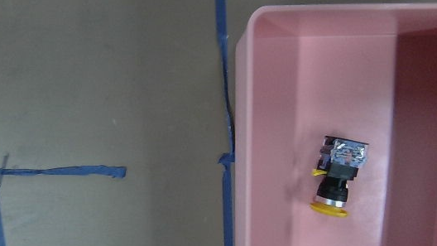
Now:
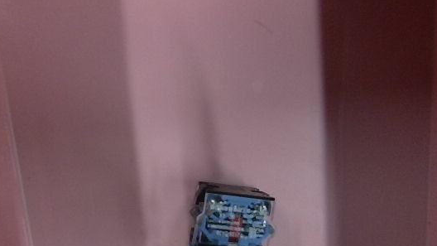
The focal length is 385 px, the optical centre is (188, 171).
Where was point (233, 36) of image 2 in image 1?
[351, 63]
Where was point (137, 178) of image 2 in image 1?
[294, 132]
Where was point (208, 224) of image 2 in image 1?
[335, 154]
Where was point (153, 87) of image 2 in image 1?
[308, 86]
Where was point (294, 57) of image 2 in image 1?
[380, 75]
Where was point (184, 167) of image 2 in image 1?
[318, 128]
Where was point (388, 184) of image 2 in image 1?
[423, 144]
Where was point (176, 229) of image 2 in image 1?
[310, 160]
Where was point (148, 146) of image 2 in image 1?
[302, 116]
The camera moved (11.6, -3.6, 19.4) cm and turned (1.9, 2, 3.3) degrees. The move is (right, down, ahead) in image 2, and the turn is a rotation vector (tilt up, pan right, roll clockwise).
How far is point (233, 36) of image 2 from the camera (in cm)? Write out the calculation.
Same point in image 1: (351, 63)
Lens distortion: small
Corrected for the turn = (351, 63) rotated by (-1.9, -2, -3.3) degrees = (328, 69)
Shift in x = 328 - 233 = 95 px
Pixels from centre = 328 - 188 = 140 px
Depth = (focal length × move right - pixels from centre × move ahead) / shift = (385 × 11.6 - 140 × 19.4) / 95 = (4466 - 2716) / 95 = 1750 / 95 = 18.4 cm
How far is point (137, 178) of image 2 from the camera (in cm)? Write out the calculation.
Same point in image 1: (294, 132)
Lens distortion: small
Corrected for the turn = (294, 132) rotated by (-1.9, -2, -3.3) degrees = (277, 140)
Shift in x = 277 - 137 = 140 px
Pixels from centre = 277 - 188 = 89 px
Depth = (focal length × move right - pixels from centre × move ahead) / shift = (385 × 11.6 - 89 × 19.4) / 140 = (4466 - 1726.6) / 140 = 2739.4 / 140 = 19.6 cm
